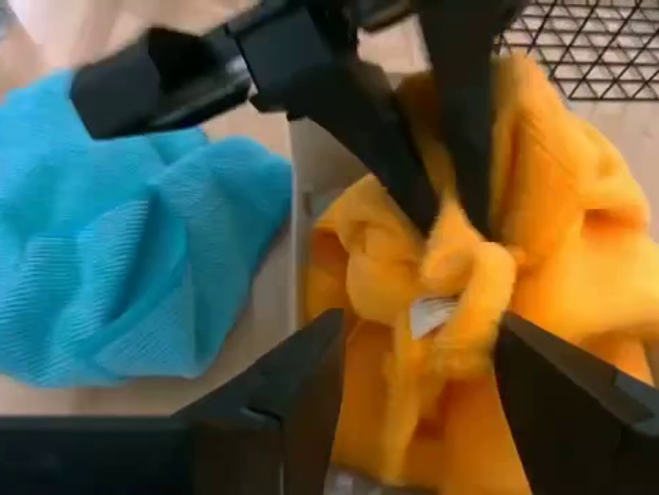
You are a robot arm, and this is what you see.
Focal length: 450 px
### To put the blue towel located at x=106, y=234 at the image centre by turning the camera, should the camera turn right or left?
Left

### Would a person facing the camera need to reach to their left to get the orange towel located at x=578, y=272?
Yes

### Which side edge of the image, right or left, would the orange towel located at x=578, y=272 reach if pushed sideways along the longest route out?
Left

